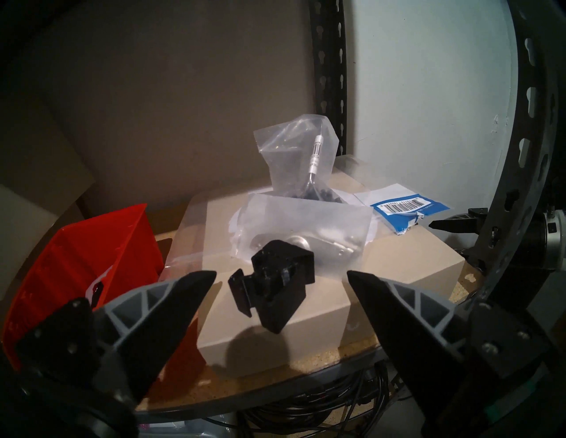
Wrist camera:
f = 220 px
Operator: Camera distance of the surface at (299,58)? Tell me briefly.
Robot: Roughly 0.313 m.
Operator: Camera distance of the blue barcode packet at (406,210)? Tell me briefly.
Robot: Roughly 0.180 m.
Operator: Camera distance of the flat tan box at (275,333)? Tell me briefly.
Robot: Roughly 0.112 m.
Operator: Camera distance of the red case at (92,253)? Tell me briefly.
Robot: Roughly 0.197 m.
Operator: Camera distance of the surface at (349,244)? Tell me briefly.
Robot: Roughly 0.136 m.
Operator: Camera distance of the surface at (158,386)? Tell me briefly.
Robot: Roughly 0.124 m.
